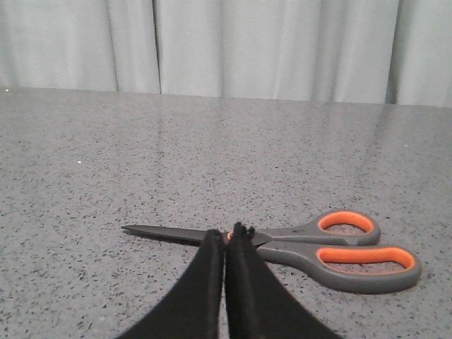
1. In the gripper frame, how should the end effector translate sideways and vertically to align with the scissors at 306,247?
right 5.7 cm and down 7.0 cm
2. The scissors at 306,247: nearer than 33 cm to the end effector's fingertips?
yes
